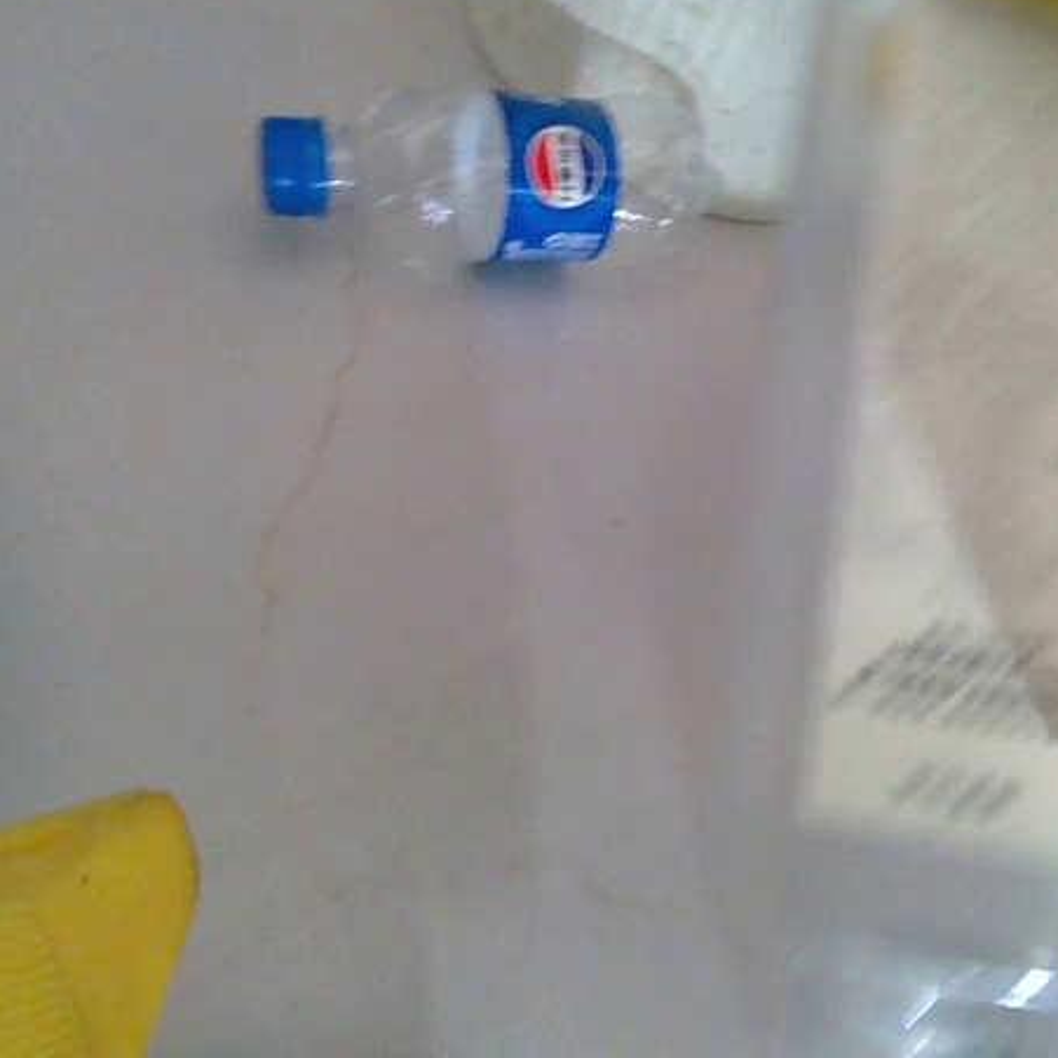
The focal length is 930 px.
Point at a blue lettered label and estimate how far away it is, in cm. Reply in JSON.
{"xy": [566, 153], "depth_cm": 30.6}
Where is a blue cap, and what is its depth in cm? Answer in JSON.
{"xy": [294, 144], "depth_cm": 28.0}
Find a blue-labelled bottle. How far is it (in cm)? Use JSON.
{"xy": [482, 177], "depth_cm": 29.6}
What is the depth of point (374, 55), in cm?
37.8
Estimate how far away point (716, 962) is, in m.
0.248
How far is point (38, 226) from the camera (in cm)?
28.0
